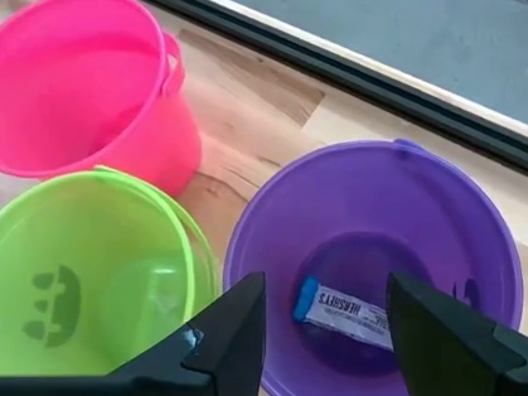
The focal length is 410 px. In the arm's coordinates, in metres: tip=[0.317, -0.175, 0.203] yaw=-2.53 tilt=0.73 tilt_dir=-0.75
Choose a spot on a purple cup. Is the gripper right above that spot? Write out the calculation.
Purple cup: pixel (368, 211)
Spot straight below the gripper: (363, 342)
Error right in the picture ≈ 0.009 m
Error up in the picture ≈ 0.090 m
Picture right, in the arm's axes = (cos(yaw), sin(yaw)) = (cos(-2.53), sin(-2.53)) = (-0.819, -0.574)
Picture up, in the arm's axes = (-sin(yaw), cos(yaw)) = (0.574, -0.819)
Move = error right × picture right + error up × picture up = 0.009 × (-0.819, -0.574) + 0.090 × (0.574, -0.819) = (0.044, -0.079) m
Goal = tip + move = (0.317, -0.175) + (0.044, -0.079) = (0.361, -0.254) m
Length of the move = √(0.044² + (-0.079)²) = 0.090 m
Lined up (within 0.02 m)? 0.090 ≥ 0.02, so no
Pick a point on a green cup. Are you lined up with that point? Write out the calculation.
Green cup: pixel (86, 275)
Spot straight below the gripper: (363, 342)
Error right in the picture ≈ -0.210 m
Error up in the picture ≈ 0.051 m
Picture right, in the arm's axes = (cos(yaw), sin(yaw)) = (cos(-2.53), sin(-2.53)) = (-0.819, -0.574)
Picture up, in the arm's axes = (-sin(yaw), cos(yaw)) = (0.574, -0.819)
Move = error right × picture right + error up × picture up = -0.210 × (-0.819, -0.574) + 0.051 × (0.574, -0.819) = (0.201, 0.079) m
Goal = tip + move = (0.317, -0.175) + (0.201, 0.079) = (0.518, -0.096) m
Length of the move = √(0.201² + 0.079²) = 0.216 m
Lined up (within 0.02 m)? 0.216 ≥ 0.02, so no
